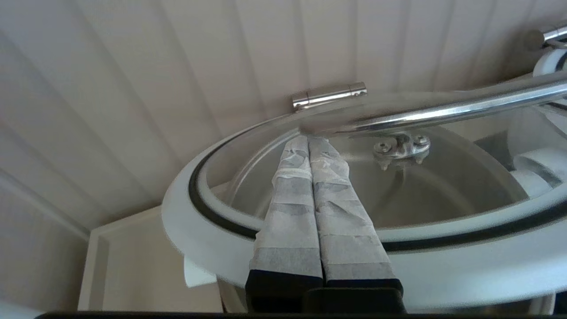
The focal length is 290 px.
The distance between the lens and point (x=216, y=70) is 383 millimeters.
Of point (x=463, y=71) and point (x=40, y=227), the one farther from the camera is point (x=463, y=71).
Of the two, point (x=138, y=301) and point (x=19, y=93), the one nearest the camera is point (x=19, y=93).
